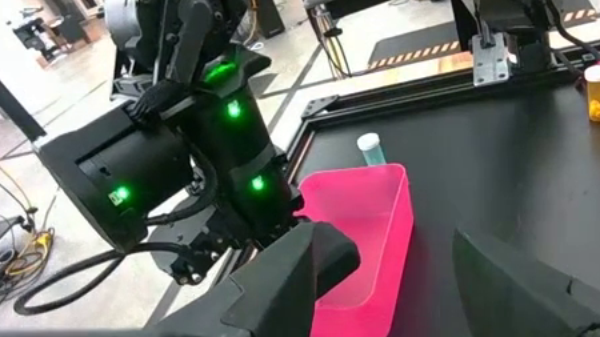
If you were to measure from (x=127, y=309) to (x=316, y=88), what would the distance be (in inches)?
70.98

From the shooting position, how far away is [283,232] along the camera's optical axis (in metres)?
0.33

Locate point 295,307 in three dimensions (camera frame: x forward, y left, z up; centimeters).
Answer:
(8.3, 0.1, -2.6)

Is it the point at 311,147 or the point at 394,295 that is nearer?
the point at 394,295

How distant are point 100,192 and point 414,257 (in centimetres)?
30.7

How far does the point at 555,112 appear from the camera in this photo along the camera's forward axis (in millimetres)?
518

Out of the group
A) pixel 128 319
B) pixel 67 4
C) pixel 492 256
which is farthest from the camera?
pixel 67 4

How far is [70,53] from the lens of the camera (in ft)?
18.65

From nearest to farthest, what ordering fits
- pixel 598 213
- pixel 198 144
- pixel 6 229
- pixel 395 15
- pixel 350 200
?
pixel 198 144
pixel 598 213
pixel 350 200
pixel 6 229
pixel 395 15

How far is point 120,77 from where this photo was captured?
0.29 metres

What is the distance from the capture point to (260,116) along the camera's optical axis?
11.88 inches

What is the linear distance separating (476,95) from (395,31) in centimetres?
289.7

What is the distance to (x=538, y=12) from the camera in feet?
1.68

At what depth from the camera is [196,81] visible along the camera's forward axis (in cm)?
25.9

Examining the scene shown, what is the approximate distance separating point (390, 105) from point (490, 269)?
0.63 m

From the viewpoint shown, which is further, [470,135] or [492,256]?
[470,135]

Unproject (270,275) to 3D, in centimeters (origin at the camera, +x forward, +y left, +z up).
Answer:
(7.7, 0.5, -1.9)

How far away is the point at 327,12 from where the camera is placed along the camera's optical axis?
3.114ft

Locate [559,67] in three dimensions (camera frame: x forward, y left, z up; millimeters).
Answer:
(562, -361, 142)

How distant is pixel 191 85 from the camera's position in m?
0.26

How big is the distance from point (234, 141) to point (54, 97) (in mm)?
5325

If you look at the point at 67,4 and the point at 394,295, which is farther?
the point at 67,4

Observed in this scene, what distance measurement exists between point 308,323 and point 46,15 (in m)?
6.08
